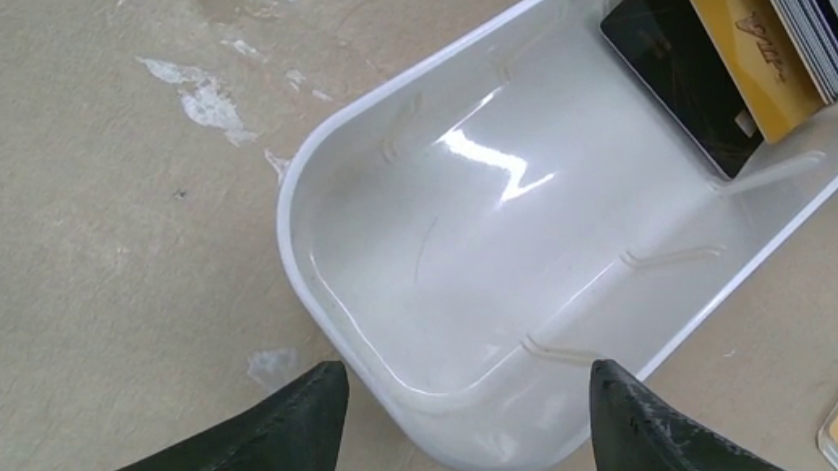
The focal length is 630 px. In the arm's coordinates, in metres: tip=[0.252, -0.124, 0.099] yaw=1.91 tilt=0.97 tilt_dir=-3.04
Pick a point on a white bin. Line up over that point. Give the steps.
White bin: pixel (502, 222)
Where the gripper would land: (399, 360)
Error right in the image ~ 0.039 m
Error up in the image ~ 0.052 m
Image right, in the arm's axes = (cos(yaw), sin(yaw)) = (cos(1.91), sin(1.91)) = (-0.333, 0.943)
Image up, in the arm's axes = (-sin(yaw), cos(yaw)) = (-0.943, -0.333)
Move = error right * image right + error up * image up = 0.039 * (-0.333, 0.943) + 0.052 * (-0.943, -0.333) = (-0.062, 0.019) m
New position = tip + move = (0.252, -0.124) + (-0.062, 0.019) = (0.190, -0.105) m
Distance to move = sqrt((-0.062)**2 + 0.019**2) = 0.065 m
Lined up before the move (within 0.02 m)? 0.065 >= 0.02, so no
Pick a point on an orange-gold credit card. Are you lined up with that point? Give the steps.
Orange-gold credit card: pixel (757, 52)
Where the gripper would land: (399, 360)
Error right in the image ~ 0.141 m
Error up in the image ~ 0.124 m
Image right, in the arm's axes = (cos(yaw), sin(yaw)) = (cos(1.91), sin(1.91)) = (-0.333, 0.943)
Image up, in the arm's axes = (-sin(yaw), cos(yaw)) = (-0.943, -0.333)
Move = error right * image right + error up * image up = 0.141 * (-0.333, 0.943) + 0.124 * (-0.943, -0.333) = (-0.164, 0.092) m
New position = tip + move = (0.252, -0.124) + (-0.164, 0.092) = (0.088, -0.032) m
Distance to move = sqrt((-0.164)**2 + 0.092**2) = 0.188 m
Lined up (within 0.02 m)? 0.188 >= 0.02, so no
